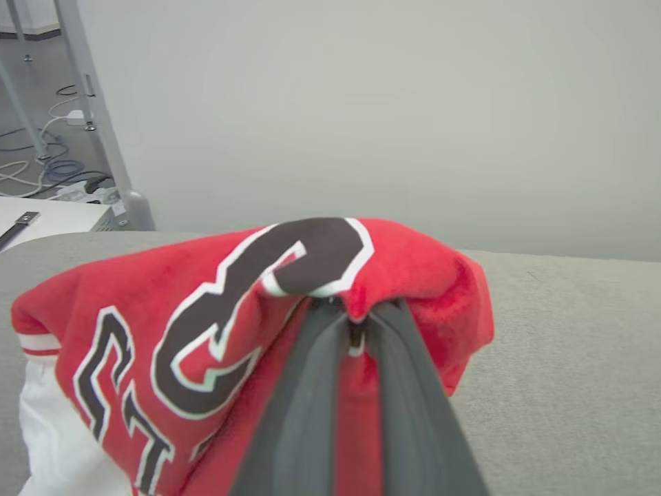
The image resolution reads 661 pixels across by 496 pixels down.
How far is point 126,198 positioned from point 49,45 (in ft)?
7.790

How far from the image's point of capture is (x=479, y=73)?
46.5cm

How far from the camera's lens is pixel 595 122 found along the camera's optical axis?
1.643 feet

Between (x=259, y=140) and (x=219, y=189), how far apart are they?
13.3 cm

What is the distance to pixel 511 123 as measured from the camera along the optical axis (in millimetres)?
512

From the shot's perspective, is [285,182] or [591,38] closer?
[591,38]

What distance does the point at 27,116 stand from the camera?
41.95 inches

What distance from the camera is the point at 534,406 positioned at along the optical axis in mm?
272

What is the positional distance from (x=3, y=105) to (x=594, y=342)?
2.131m

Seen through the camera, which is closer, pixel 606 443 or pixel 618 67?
pixel 606 443

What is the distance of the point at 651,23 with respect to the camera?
404mm

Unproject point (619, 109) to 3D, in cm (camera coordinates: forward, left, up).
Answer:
(48.3, -44.8, 21.5)

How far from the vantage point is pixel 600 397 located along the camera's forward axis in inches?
11.10

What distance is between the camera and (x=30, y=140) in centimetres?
122.3

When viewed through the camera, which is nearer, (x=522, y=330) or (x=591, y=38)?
(x=522, y=330)

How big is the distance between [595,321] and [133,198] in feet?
2.472

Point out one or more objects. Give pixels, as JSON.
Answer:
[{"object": "garment", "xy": [193, 324]}]

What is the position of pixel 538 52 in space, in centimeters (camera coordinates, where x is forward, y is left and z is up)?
(44.1, -29.1, 27.4)
